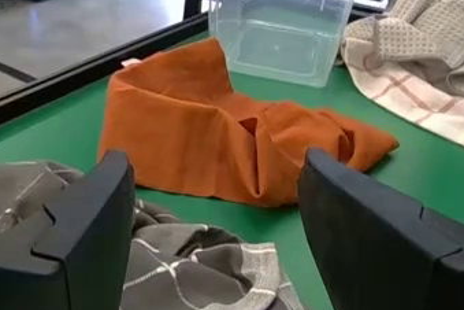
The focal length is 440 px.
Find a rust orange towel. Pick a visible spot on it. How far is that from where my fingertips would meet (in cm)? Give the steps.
Where the fingertips would meet: pixel (215, 174), depth ≈ 11.0 cm
Rust orange towel: pixel (216, 144), depth ≈ 34.1 cm
Ahead = object depth - fingertip depth = 34.1 - 11.0 = 23.1 cm
Right of the fingertips ≈ 2.3 cm
Down from the fingertips ≈ 1.8 cm
Straight-line distance = √(ahead² + right² + down²) = √(23.1² + 2.3² + 1.8²) = 23.3 cm
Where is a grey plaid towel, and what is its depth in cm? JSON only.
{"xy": [207, 285], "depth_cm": 22.9}
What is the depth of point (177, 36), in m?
0.623
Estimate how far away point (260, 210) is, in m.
0.326
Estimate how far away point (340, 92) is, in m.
0.503
